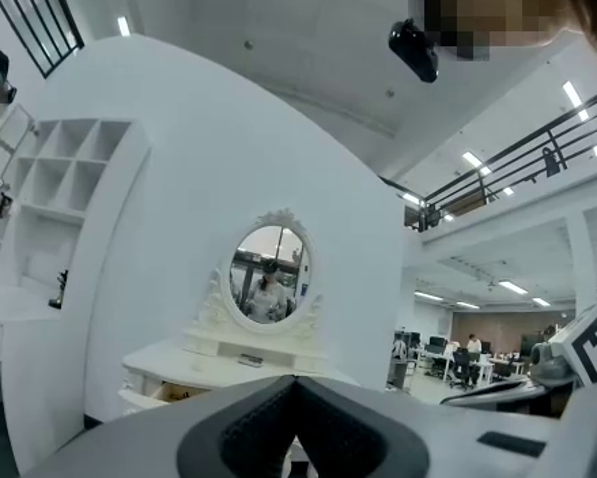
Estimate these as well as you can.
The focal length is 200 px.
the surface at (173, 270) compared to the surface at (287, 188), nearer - The surface at (173, 270)
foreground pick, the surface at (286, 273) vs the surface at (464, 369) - The surface at (286, 273)
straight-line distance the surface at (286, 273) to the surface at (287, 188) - 2 feet
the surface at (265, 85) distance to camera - 14 feet
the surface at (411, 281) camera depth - 14 feet
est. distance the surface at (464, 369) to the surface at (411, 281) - 10 feet
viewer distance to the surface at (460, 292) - 16 feet
